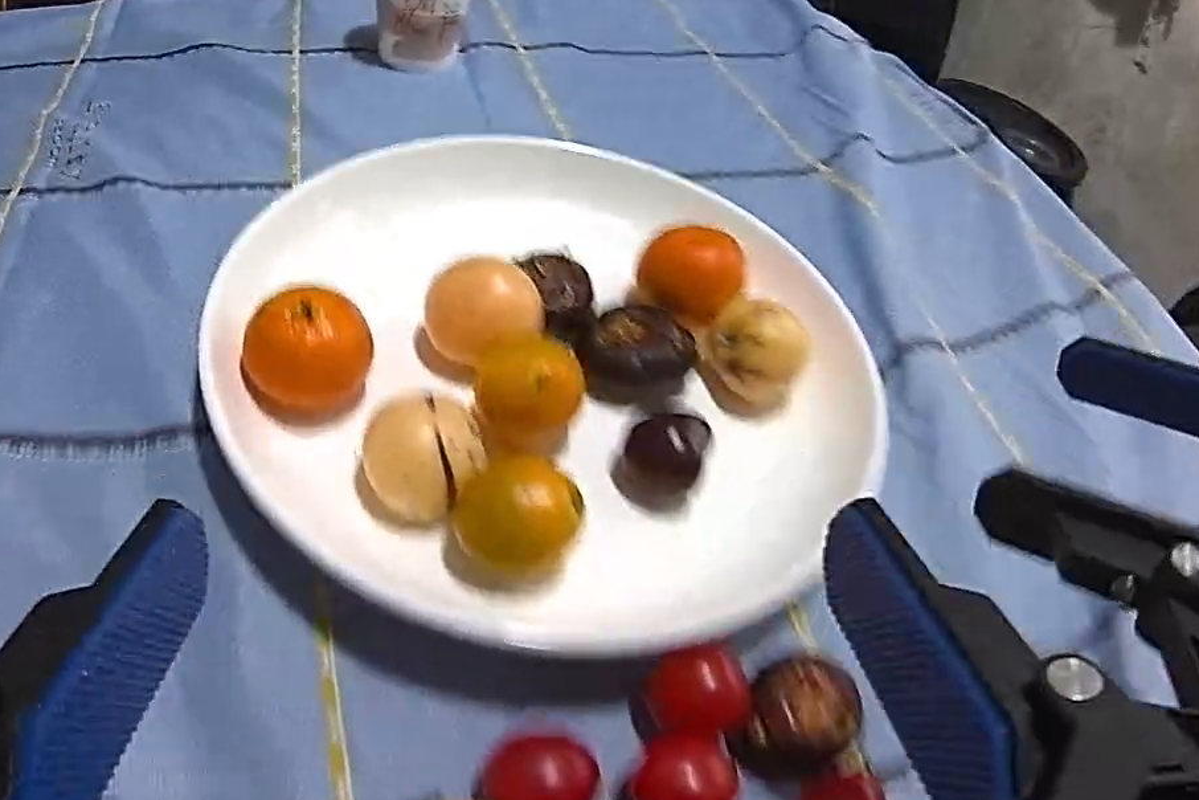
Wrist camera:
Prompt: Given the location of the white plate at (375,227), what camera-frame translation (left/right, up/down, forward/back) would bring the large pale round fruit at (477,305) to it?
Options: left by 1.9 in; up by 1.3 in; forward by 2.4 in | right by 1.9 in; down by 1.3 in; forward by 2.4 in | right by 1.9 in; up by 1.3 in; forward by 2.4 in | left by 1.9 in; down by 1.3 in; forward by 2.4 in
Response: left by 1.9 in; up by 1.3 in; forward by 2.4 in

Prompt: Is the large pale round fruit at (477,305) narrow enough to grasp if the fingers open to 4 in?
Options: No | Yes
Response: Yes

